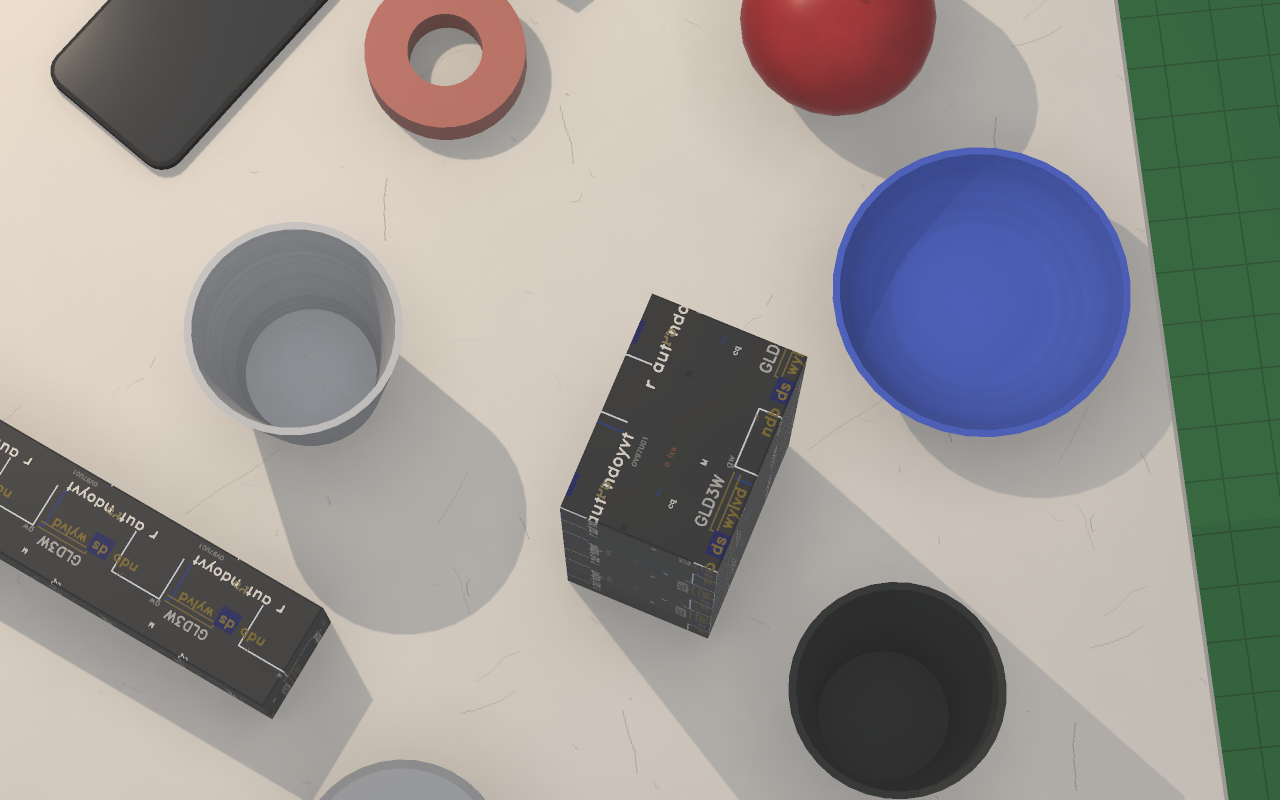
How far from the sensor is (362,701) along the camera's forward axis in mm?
1491

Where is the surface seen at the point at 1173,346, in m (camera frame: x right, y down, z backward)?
(0.353, -0.035, -2.387)

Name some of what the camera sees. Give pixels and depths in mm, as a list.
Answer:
- bowl [981,292]: 1524 mm
- cup [897,690]: 1489 mm

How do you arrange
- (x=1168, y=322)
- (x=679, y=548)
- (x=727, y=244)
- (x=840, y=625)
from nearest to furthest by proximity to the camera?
(x=679, y=548), (x=840, y=625), (x=727, y=244), (x=1168, y=322)

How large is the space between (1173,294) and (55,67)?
104.9 cm

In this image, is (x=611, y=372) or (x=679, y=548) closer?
(x=679, y=548)

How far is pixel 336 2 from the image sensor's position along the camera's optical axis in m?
1.555

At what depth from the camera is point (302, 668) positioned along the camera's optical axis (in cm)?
149.2

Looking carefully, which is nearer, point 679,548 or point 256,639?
point 679,548

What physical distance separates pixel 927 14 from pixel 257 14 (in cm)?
28.7

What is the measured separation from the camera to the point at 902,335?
1520 millimetres

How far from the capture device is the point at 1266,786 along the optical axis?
7.631 feet

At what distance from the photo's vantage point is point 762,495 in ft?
4.775

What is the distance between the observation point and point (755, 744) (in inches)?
58.57

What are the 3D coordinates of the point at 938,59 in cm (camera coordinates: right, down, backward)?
(12.8, -14.6, -155.0)

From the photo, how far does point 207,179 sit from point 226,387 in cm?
11.3

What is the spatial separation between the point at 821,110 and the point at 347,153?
204mm

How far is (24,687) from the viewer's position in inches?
58.75
